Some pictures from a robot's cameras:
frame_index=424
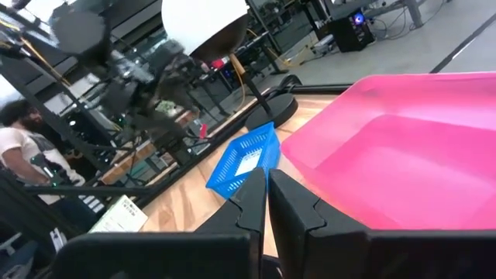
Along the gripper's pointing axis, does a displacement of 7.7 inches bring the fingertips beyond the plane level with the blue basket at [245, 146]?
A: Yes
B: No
B
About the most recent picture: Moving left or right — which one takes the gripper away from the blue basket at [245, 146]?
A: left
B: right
B
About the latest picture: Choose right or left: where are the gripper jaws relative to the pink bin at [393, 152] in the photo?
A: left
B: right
A
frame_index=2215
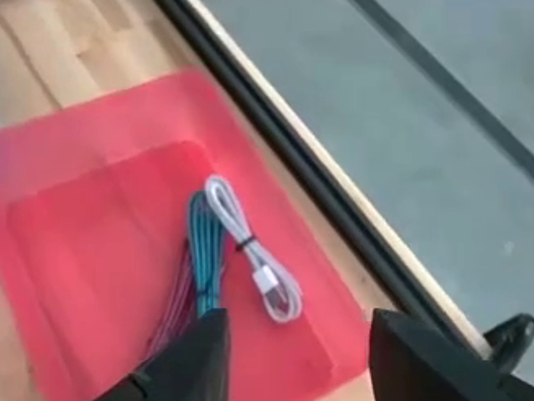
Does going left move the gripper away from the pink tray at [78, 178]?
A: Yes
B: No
B
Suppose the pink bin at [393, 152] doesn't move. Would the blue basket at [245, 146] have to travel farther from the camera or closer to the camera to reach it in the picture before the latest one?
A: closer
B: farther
A
